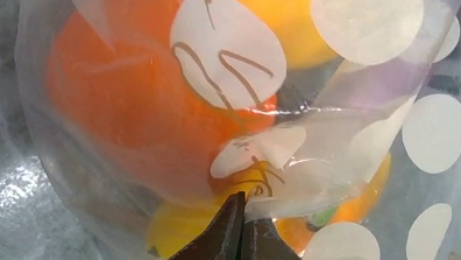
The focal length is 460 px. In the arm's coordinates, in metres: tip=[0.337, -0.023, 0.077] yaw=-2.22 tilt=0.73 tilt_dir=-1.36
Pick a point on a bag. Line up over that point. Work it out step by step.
Bag: pixel (233, 32)
Going straight down, the gripper lands at: (230, 193)
Offset right in the image ≈ 0.007 m
Offset up in the image ≈ 0.054 m
Image right, in the arm's axes = (cos(yaw), sin(yaw)) = (cos(-2.22), sin(-2.22)) = (-0.605, -0.797)
Image up, in the arm's axes = (-sin(yaw), cos(yaw)) = (0.797, -0.605)
Move = offset right × image right + offset up × image up = 0.007 × (-0.605, -0.797) + 0.054 × (0.797, -0.605) = (0.039, -0.038) m
New position = tip + move = (0.337, -0.023) + (0.039, -0.038) = (0.376, -0.061) m
Length of the move = √(0.039² + (-0.038)²) = 0.054 m
Already lined up (within 0.02 m)? 0.054 ≥ 0.02, so no
